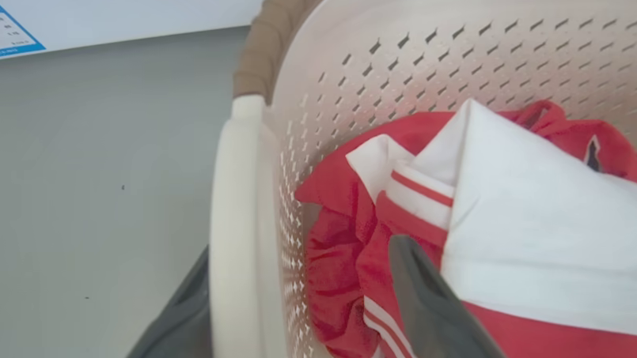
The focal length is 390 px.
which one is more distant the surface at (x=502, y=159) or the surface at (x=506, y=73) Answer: the surface at (x=506, y=73)
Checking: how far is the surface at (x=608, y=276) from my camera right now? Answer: 150 millimeters
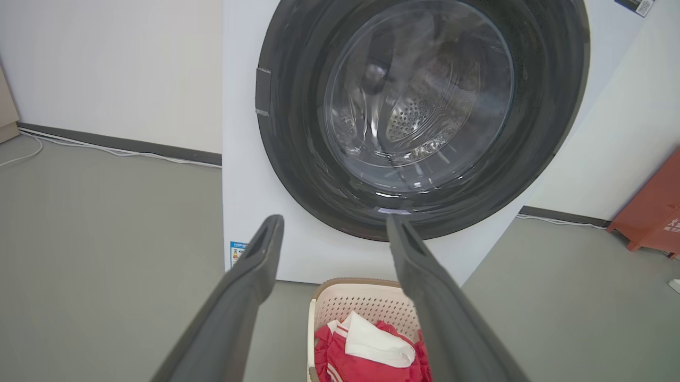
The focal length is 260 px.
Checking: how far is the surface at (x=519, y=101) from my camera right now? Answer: 405 millimeters
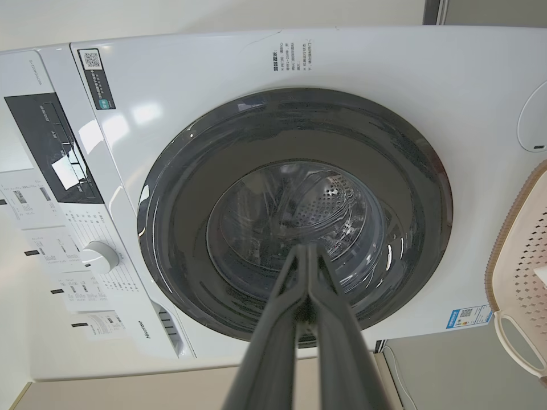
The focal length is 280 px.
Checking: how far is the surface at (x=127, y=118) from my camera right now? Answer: 366 millimeters
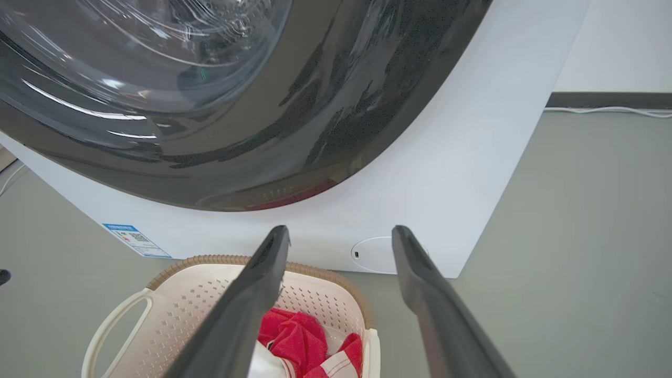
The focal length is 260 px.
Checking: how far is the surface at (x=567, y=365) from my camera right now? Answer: 323 millimeters
